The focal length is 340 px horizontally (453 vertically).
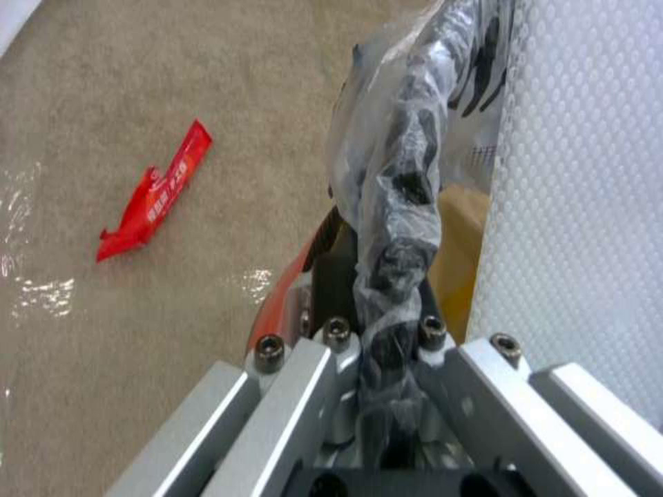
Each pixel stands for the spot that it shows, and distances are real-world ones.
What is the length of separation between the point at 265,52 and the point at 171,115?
9.80 inches

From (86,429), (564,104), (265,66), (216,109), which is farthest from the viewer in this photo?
(265,66)

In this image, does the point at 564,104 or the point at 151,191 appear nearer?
the point at 564,104

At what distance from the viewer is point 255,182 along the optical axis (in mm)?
608

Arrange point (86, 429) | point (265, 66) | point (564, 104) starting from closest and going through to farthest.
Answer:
point (564, 104), point (86, 429), point (265, 66)

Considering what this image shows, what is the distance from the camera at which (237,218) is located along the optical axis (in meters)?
0.568

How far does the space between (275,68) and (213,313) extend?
0.431 m

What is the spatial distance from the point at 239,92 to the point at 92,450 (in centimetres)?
49.9

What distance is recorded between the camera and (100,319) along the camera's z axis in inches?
17.15

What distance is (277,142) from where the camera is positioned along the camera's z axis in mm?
661

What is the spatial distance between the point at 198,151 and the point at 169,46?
0.661 feet

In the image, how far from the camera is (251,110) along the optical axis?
660 millimetres

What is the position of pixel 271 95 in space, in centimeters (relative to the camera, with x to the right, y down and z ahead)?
(-12.5, -23.4, 69.6)

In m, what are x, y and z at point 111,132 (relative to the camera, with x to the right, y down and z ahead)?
(-0.348, -0.136, 0.530)

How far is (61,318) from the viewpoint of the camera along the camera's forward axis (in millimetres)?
419

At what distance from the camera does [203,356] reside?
47.2cm

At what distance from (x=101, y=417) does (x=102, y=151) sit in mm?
296

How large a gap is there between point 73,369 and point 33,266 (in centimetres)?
11.6

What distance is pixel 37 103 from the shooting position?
19.59 inches

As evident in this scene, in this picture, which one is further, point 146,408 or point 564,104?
point 146,408

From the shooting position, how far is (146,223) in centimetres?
47.0

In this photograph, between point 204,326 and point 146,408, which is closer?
point 146,408

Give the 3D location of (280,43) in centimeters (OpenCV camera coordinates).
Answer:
(-11.7, -34.4, 76.2)
